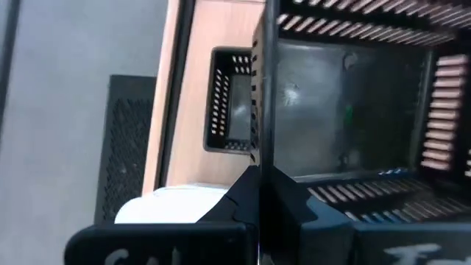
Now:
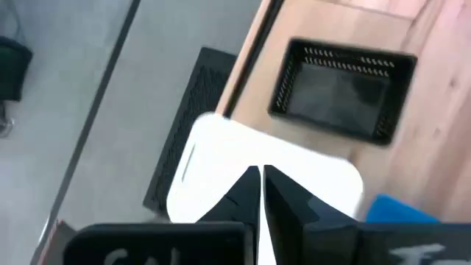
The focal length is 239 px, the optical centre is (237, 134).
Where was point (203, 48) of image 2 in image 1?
[112, 76]
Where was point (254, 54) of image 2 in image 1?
[175, 79]
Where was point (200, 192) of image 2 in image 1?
out of view
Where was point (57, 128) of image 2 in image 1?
out of view
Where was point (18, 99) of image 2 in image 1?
out of view
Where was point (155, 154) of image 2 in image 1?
[92, 207]
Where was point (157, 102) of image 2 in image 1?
[75, 147]
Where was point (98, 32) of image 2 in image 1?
out of view
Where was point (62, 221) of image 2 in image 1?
out of view
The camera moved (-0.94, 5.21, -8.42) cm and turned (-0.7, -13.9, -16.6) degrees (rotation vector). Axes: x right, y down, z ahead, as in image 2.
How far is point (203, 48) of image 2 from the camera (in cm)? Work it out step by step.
Same point in image 1: (112, 76)
Lens distortion: small
With the camera's turn undone = (112, 76) rotated by (0.7, 13.9, 16.6) degrees = (197, 55)
Disparity in y = 55 - 48 = 7 px, too small to triangulate
Depth ≈ 81.9 cm
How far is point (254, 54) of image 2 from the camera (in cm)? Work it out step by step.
Same point in image 1: (175, 79)
Lens distortion: small
With the camera's turn undone = (175, 79) rotated by (0.7, 13.9, 16.6) degrees = (252, 70)
Disparity in y = 70 - 54 = 16 px
Pixels from centre = 70 - 134 = -64 px
Depth = (focal length * move down - pixels from centre * move ahead) / disparity = (239 * 5.21 - (-64) * (-8.42)) / 16 = (1245.19 - 538.88) / 16 = 706.31 / 16 = 44.1 cm
